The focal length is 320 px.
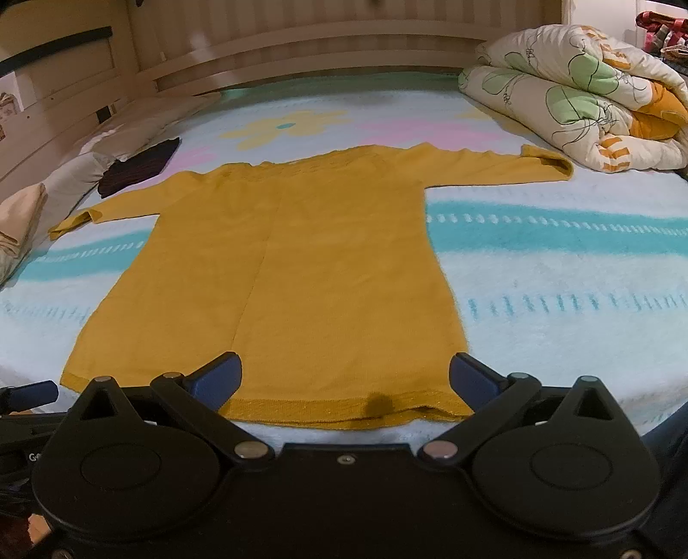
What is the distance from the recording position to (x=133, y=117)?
87.2cm

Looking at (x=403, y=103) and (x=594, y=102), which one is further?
(x=403, y=103)

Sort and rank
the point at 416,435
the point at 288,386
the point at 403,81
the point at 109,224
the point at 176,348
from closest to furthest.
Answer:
the point at 416,435, the point at 288,386, the point at 176,348, the point at 109,224, the point at 403,81

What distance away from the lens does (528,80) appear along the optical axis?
51.8 cm

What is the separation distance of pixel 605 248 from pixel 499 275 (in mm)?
167

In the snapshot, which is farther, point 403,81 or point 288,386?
point 403,81

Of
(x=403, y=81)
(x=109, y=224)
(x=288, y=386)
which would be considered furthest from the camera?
(x=403, y=81)

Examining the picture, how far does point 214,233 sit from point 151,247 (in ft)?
0.320

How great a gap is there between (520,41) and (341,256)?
2.312 ft

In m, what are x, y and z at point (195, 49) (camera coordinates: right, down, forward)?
(-0.650, -1.014, 0.972)

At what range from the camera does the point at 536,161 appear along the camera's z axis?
0.442 m

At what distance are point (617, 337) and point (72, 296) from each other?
627 mm

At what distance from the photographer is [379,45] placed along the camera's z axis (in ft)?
3.267

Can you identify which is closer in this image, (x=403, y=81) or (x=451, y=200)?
(x=451, y=200)

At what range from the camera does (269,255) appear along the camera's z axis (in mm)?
328

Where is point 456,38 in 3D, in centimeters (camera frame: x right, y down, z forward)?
(42.4, -98.7, 93.9)

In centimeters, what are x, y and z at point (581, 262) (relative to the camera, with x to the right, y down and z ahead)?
(24.9, -2.8, 28.1)

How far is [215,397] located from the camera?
105mm

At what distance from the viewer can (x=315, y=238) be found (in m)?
0.340

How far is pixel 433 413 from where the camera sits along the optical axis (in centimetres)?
19.5

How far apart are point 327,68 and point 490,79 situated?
2.283ft

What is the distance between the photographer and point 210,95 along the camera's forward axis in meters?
1.076

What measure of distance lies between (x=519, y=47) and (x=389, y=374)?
0.778 m
